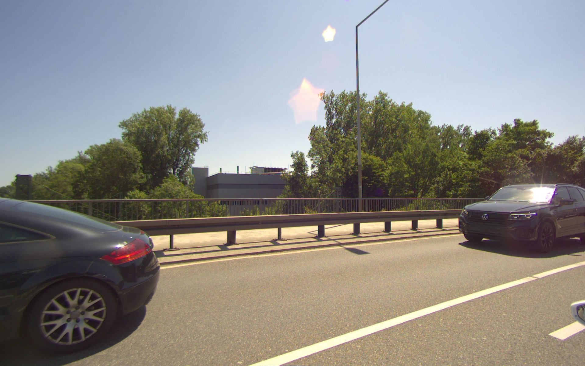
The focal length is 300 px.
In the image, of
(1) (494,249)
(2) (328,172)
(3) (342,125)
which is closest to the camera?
(1) (494,249)

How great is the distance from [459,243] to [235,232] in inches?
242

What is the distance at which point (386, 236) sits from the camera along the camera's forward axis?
8.74 m

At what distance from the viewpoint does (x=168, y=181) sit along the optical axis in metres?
53.5

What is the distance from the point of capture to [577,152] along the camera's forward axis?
28724mm

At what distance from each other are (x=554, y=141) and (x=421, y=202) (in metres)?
13.4

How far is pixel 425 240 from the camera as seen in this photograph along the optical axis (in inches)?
336

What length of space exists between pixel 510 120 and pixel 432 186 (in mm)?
11419

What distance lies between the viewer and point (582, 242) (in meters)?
8.58

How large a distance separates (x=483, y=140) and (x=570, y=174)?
7.82 meters

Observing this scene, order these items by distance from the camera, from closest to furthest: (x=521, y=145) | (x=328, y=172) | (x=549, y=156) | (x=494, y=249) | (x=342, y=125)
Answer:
(x=494, y=249), (x=549, y=156), (x=521, y=145), (x=328, y=172), (x=342, y=125)

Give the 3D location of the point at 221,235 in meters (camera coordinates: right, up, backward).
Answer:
(-2.02, -1.33, -8.24)

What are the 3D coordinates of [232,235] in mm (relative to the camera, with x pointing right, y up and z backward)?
(-1704, -1328, -8263)

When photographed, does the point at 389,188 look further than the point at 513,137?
Yes

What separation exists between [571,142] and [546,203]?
2956 centimetres

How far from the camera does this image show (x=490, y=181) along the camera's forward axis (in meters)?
30.3

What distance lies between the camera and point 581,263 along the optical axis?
236 inches

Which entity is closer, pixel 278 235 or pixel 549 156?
pixel 278 235

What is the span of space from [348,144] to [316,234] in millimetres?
39375

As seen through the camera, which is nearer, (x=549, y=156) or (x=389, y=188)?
(x=549, y=156)

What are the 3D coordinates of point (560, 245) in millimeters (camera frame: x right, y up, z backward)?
(7141, -1549, -8048)

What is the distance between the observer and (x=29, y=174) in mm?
10065

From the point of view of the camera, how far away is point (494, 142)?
27.7m
